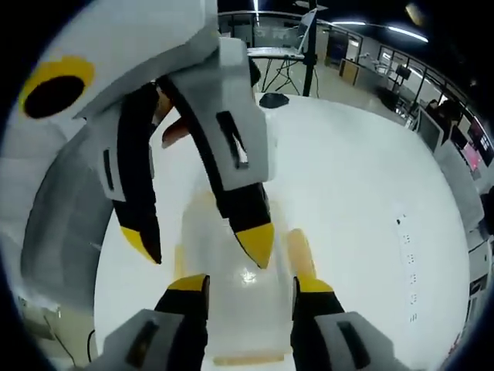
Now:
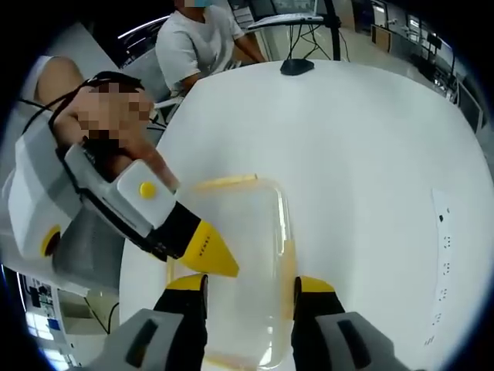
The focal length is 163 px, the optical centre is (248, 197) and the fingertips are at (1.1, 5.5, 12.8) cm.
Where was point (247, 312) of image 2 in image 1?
[243, 318]
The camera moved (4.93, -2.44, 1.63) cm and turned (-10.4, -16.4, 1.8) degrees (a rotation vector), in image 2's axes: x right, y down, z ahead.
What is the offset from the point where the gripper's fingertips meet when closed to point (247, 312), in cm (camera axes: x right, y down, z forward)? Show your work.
In image 1: (243, 318)
Lens distortion: large, but it mostly cancels out here
With the camera's turn undone = (243, 318) rotated by (10.4, 16.4, -1.8) degrees = (292, 280)
Disparity in x = 292 − 247 = 45 px
Pixels from centre = 292 − 248 = 44 px
Depth = (focal length × move right − pixels from centre × move ahead) / disparity = (163 × 4.93 − 44 × 1.63) / 45 = (803.59 − 71.72) / 45 = 731.87 / 45 = 16.3 cm
Right of the camera ≈ -0.1 cm
Down from the camera ≈ 14.0 cm
Offset = (right, down, depth) − fingertips = (-0.1, 14.0, 16.3) − (1.1, 5.5, 12.8) = (-1.2, 8.5, 3.5) cm
Between the fingers? no
